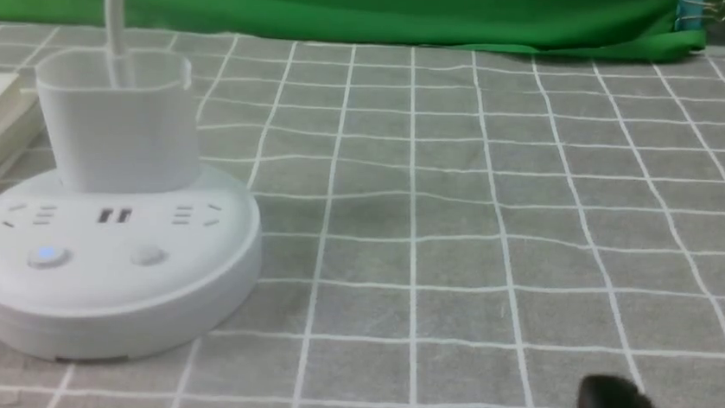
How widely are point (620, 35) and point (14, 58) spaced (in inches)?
18.61

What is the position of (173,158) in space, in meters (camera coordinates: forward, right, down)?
(0.394, -0.093, -0.022)

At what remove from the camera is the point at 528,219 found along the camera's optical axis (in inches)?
17.44

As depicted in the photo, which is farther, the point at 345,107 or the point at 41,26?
the point at 41,26

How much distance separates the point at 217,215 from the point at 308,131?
6.03 inches

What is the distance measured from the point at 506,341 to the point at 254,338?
0.380 ft

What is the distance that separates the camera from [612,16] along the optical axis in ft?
2.066

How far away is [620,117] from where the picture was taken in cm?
55.5

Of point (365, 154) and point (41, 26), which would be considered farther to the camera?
point (41, 26)

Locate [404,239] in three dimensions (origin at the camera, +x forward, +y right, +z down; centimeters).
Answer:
(42.4, 2.3, 1.9)

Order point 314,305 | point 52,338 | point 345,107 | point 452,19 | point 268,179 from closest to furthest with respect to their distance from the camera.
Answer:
point 52,338 < point 314,305 < point 268,179 < point 345,107 < point 452,19

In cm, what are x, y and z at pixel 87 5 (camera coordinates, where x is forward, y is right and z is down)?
(66.8, -22.6, -16.4)

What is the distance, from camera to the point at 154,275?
34.5cm

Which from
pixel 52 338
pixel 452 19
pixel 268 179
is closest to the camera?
pixel 52 338

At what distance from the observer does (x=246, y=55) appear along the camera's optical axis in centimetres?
62.5

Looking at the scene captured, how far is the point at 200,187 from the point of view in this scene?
0.405m

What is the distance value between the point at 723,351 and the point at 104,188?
306 millimetres

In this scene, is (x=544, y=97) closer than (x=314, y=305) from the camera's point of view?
No

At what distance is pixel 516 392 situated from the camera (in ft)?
1.086

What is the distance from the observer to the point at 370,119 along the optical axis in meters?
0.541

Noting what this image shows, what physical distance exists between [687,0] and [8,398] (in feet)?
1.818

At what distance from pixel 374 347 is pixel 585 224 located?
158mm

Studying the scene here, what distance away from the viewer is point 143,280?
342 millimetres
